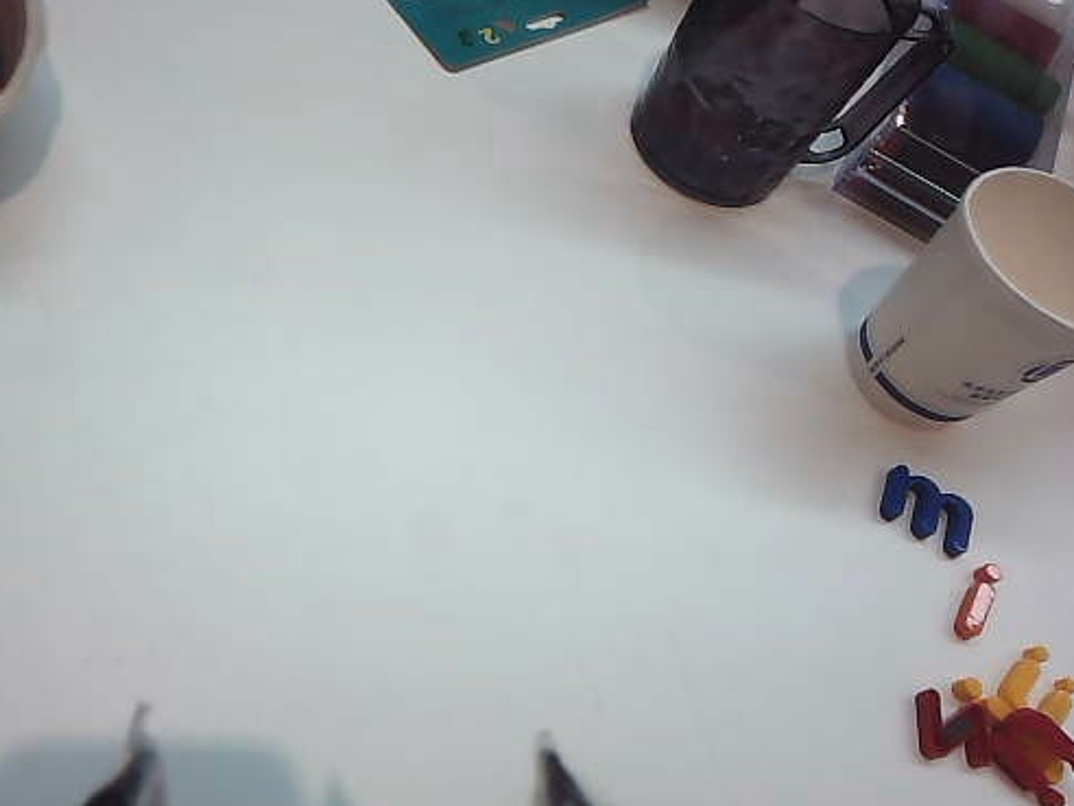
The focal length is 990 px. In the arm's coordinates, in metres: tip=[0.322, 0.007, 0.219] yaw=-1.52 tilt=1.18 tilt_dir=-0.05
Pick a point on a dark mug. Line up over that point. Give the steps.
Dark mug: pixel (741, 73)
Where the gripper would land: below the image
Error right in the image: about 0.152 m
Error up in the image: about 0.294 m
Image right, in the arm's axes = (cos(yaw), sin(yaw)) = (cos(-1.52), sin(-1.52)) = (0.051, -0.999)
Image up, in the arm's axes = (-sin(yaw), cos(yaw)) = (0.999, 0.051)
Move = error right * image right + error up * image up = 0.152 * (0.051, -0.999) + 0.294 * (0.999, 0.051) = (0.301, -0.137) m
Target = tip + move = (0.322, 0.007) + (0.301, -0.137) = (0.623, -0.130) m
Distance to move = sqrt(0.301^2 + (-0.137)^2) = 0.331 m
Lined up to begin with (within 0.02 m)? 0.331 >= 0.02, so no
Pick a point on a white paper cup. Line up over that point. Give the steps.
White paper cup: pixel (1013, 291)
Where the gripper would land: below the image
Error right in the image: about 0.222 m
Error up in the image: about 0.188 m
Image right, in the arm's axes = (cos(yaw), sin(yaw)) = (cos(-1.52), sin(-1.52)) = (0.051, -0.999)
Image up, in the arm's axes = (-sin(yaw), cos(yaw)) = (0.999, 0.051)
Move = error right * image right + error up * image up = 0.222 * (0.051, -0.999) + 0.188 * (0.999, 0.051) = (0.199, -0.212) m
Target = tip + move = (0.322, 0.007) + (0.199, -0.212) = (0.521, -0.205) m
Distance to move = sqrt(0.199^2 + (-0.212)^2) = 0.291 m
Lined up to begin with (within 0.02 m)? 0.291 >= 0.02, so no
